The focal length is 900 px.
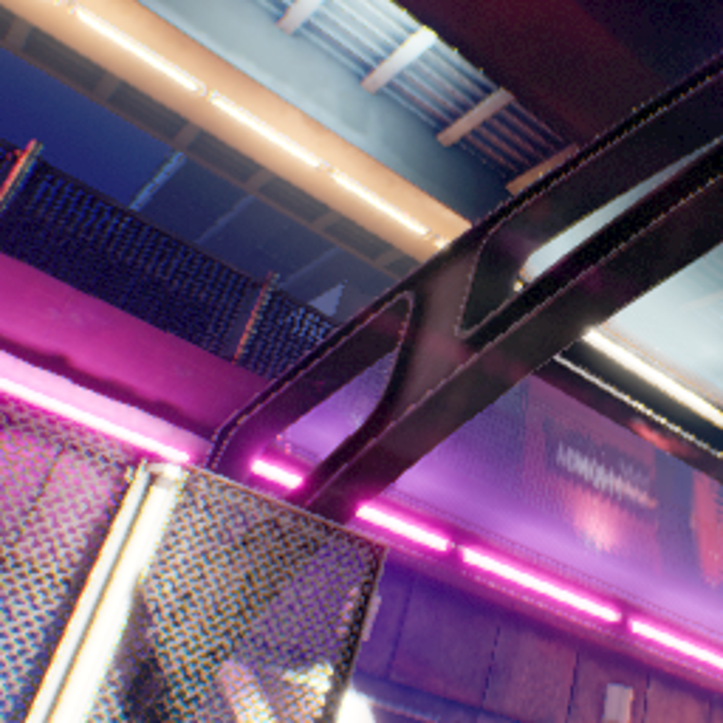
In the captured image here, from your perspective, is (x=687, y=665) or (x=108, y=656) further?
(x=687, y=665)

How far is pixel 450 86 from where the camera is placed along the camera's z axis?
16547mm

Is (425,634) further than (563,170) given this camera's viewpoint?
Yes

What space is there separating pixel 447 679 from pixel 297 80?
35.7ft

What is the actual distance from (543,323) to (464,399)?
0.74 meters

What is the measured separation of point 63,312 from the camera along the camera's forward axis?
8599 mm

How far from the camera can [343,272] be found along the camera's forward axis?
51.6 meters

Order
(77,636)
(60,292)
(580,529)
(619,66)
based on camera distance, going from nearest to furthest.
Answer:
(77,636), (60,292), (580,529), (619,66)

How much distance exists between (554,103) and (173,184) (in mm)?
40290

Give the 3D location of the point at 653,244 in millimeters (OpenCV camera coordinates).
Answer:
(1343, -539, 3946)

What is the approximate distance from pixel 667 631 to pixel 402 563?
3.23 m

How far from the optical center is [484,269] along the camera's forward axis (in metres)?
5.30

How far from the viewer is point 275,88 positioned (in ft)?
52.6

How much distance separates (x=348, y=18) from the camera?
1610 cm

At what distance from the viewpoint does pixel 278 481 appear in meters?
8.07

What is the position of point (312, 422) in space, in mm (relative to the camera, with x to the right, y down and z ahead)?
(-419, 603, 9493)

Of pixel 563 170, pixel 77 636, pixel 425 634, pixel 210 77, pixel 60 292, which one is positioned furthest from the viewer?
pixel 210 77

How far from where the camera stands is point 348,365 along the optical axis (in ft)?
22.2

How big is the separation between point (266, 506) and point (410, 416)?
0.97 metres

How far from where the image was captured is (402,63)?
16080 millimetres

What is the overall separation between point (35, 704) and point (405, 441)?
2.22 metres

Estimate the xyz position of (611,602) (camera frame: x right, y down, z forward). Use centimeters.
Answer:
(275, 263, 958)

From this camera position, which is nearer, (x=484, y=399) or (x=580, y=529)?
(x=484, y=399)
